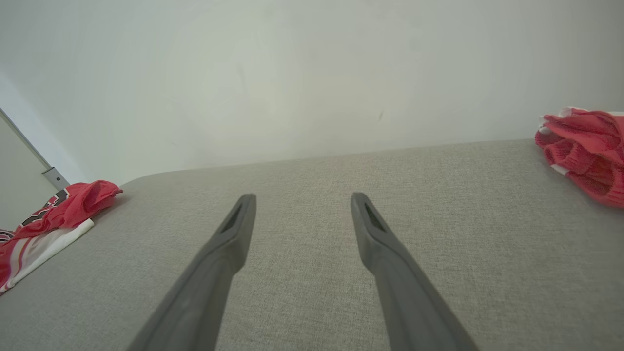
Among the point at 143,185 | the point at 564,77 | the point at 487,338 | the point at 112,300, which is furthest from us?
the point at 143,185

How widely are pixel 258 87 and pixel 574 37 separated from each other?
496 millimetres

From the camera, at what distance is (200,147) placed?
2.040 feet

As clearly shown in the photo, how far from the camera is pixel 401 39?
0.365 metres

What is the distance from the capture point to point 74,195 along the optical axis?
0.372 metres

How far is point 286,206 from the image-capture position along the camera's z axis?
254mm

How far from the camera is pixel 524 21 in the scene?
1.008ft

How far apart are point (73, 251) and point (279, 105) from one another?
39.5 cm

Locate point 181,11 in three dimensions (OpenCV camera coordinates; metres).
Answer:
(-0.250, -0.312, 0.450)

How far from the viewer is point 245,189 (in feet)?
1.029

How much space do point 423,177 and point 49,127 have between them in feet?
3.965

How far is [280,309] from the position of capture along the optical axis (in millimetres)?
158

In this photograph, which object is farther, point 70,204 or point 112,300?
point 70,204

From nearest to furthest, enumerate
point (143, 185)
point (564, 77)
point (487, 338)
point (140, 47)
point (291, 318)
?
point (487, 338)
point (291, 318)
point (564, 77)
point (143, 185)
point (140, 47)

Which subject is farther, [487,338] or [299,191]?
[299,191]

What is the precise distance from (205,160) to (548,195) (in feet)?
2.163

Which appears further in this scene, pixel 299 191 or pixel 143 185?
pixel 143 185

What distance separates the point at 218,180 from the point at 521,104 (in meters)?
0.484

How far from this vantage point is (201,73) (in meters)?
0.507

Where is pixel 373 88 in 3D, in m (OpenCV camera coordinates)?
(0.109, -0.147, 0.417)

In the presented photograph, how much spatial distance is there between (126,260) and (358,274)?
0.244m

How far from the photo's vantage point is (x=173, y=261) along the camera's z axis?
0.737 feet

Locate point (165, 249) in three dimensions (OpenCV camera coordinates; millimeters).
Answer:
(-150, 78, 244)
